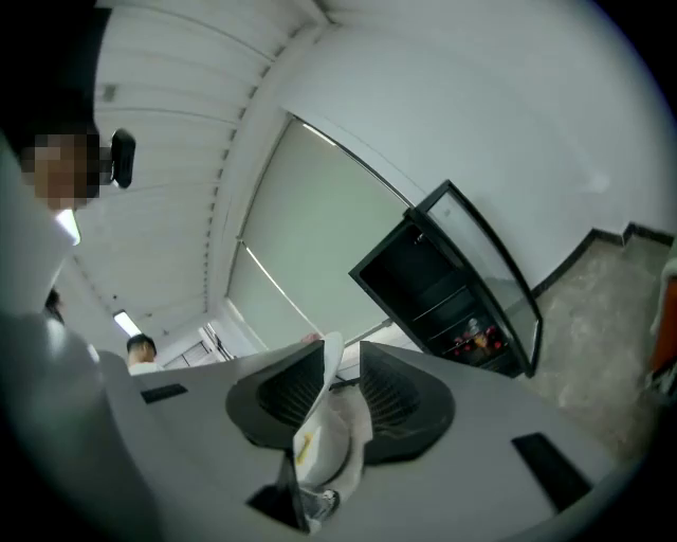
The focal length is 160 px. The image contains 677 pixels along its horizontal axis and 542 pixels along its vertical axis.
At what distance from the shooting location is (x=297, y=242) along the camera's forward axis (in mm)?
1623

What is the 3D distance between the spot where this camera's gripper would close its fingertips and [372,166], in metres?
1.10

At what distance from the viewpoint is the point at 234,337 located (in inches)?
119.03

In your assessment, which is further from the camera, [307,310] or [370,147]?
[307,310]

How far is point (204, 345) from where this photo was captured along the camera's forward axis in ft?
12.67

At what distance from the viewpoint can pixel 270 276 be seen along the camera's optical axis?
200.2cm

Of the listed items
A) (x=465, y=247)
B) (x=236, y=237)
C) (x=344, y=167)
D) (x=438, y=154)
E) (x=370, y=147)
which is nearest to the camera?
(x=465, y=247)

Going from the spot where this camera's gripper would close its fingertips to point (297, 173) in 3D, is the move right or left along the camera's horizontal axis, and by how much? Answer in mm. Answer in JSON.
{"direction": "left", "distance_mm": 384}

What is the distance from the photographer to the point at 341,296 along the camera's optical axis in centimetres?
158.2

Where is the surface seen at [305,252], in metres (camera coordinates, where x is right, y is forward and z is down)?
(-0.340, 1.618, -0.151)

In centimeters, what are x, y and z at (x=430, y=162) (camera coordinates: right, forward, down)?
(53.7, 75.9, -61.3)

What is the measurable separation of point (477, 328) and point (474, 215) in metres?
0.55

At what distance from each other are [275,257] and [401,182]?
1.56 metres

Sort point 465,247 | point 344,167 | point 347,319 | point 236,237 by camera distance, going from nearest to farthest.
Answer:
point 465,247, point 344,167, point 347,319, point 236,237

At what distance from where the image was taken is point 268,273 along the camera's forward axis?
2.01m

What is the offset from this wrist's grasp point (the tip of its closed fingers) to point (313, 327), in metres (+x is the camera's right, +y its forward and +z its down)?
(-0.297, 1.786, 0.698)

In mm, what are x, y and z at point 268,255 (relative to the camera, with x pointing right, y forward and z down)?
(-881, 1908, -144)

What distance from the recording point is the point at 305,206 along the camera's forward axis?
1.46 meters

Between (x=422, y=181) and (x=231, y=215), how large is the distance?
2.17 m

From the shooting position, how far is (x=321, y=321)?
5.974ft

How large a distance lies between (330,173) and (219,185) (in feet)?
4.90

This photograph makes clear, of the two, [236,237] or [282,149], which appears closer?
[282,149]

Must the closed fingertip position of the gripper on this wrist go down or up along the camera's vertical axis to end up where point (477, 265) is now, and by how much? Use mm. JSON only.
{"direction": "up", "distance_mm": 60}

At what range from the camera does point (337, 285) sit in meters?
1.56

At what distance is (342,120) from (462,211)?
0.99m

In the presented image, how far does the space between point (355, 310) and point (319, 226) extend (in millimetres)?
894

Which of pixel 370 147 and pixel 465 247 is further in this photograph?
pixel 370 147
